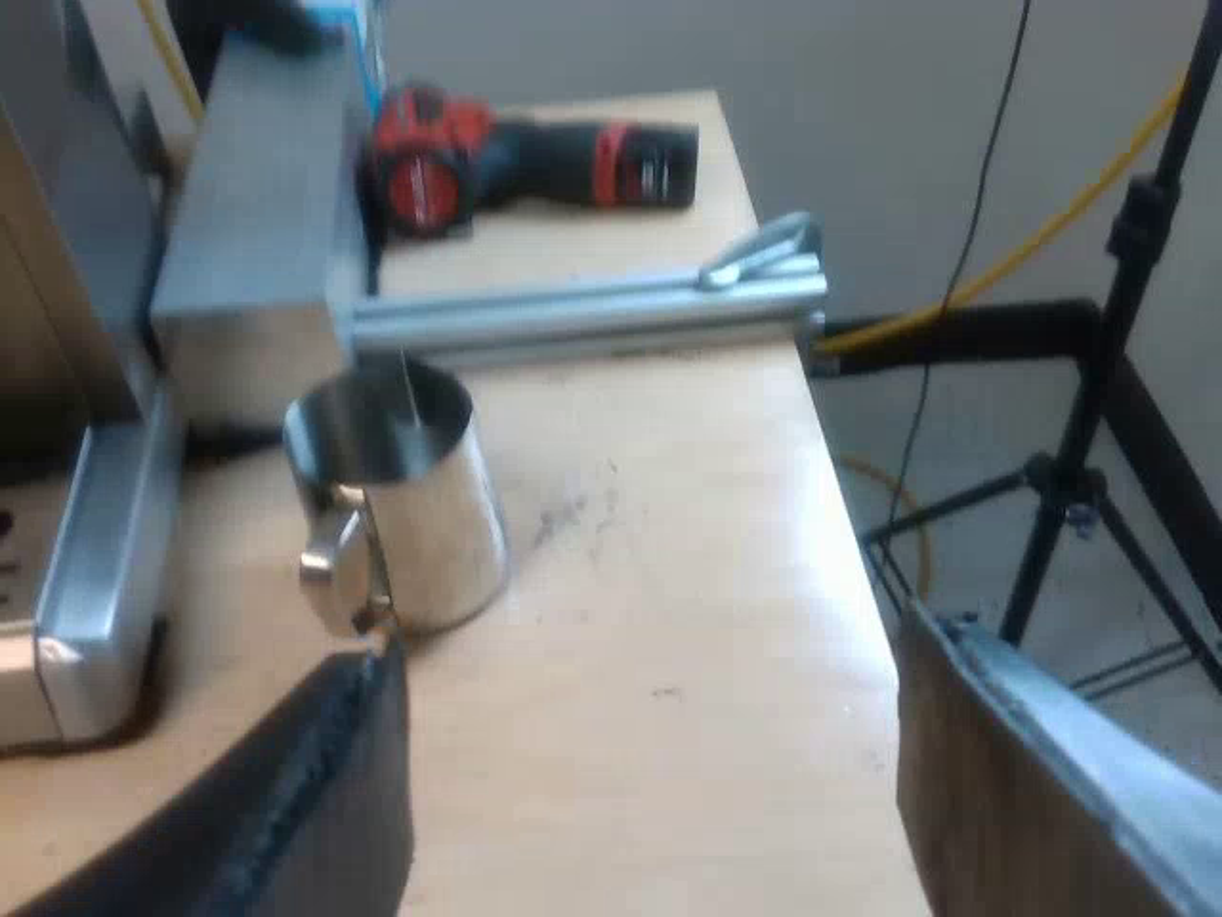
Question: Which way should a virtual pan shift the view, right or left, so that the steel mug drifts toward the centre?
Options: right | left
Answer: left

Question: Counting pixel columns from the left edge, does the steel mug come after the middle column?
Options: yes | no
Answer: no

